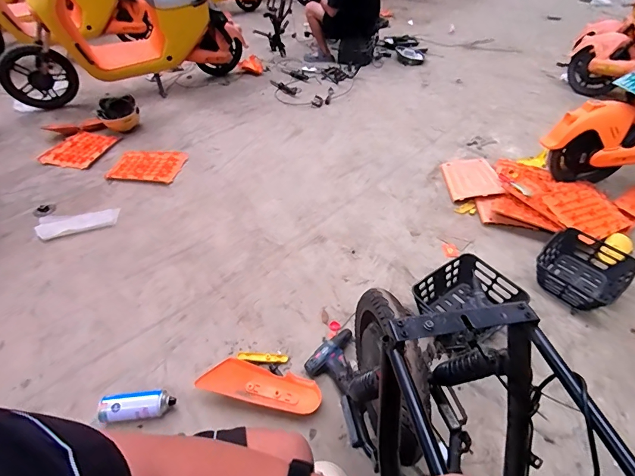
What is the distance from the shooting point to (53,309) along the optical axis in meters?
1.274

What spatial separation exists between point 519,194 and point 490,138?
846 millimetres

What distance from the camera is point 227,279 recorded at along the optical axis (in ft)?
4.586

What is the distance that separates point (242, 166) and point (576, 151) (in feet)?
5.838

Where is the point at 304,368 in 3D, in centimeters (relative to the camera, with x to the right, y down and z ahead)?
(-3.9, 40.7, 112.5)

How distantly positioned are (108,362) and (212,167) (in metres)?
1.164

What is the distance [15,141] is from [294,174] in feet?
5.163

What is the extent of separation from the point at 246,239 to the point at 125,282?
1.598ft

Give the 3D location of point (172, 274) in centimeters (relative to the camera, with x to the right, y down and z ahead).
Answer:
(-55.9, 14.2, 142.0)

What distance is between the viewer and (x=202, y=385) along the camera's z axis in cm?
104.7

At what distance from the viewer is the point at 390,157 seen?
2198mm

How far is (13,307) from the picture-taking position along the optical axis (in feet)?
4.186

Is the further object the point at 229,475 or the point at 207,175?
the point at 207,175

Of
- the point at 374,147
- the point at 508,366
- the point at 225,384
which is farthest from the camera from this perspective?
the point at 374,147

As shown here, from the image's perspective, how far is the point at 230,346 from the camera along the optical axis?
117.7cm

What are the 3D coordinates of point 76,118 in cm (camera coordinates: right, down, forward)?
(-142.8, -71.0, 219.3)

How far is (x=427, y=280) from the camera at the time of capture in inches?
50.27

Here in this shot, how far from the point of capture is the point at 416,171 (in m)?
2.061

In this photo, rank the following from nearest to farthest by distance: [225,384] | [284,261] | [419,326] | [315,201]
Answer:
[419,326] < [225,384] < [284,261] < [315,201]

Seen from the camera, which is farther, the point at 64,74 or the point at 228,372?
the point at 64,74

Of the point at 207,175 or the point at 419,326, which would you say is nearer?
the point at 419,326

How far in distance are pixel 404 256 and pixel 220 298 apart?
768mm

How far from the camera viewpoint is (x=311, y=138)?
92.35 inches
